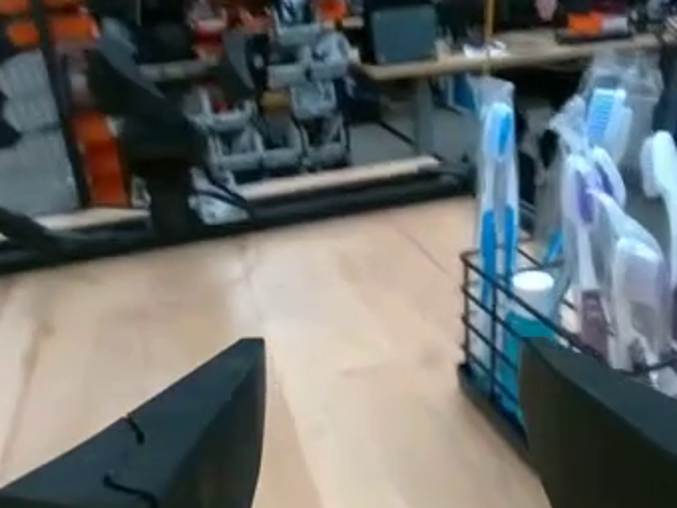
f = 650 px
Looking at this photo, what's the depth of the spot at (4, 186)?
~344.3 cm.

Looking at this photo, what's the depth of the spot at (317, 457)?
~39.8 cm.

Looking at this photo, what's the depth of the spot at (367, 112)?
~374.2 cm.

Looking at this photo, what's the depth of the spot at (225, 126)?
~227.0 cm.

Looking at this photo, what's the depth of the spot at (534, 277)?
~37.3 cm.

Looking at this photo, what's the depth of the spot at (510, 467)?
~37.7 cm.

